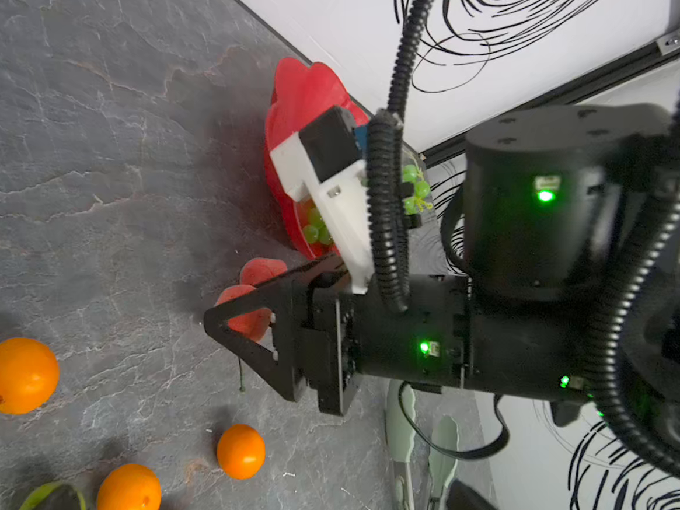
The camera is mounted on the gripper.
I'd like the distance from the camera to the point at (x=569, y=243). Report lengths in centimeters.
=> Its depth is about 16.6 centimeters.
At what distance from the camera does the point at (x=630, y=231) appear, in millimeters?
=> Approximately 162 millimeters.
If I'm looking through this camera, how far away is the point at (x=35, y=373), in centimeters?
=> It's 15.5 centimeters away.
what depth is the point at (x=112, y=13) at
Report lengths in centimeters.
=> Estimated at 28.3 centimeters.
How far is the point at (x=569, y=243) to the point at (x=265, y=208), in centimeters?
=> About 27.1 centimeters, straight-line.
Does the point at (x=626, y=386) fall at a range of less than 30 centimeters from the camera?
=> yes
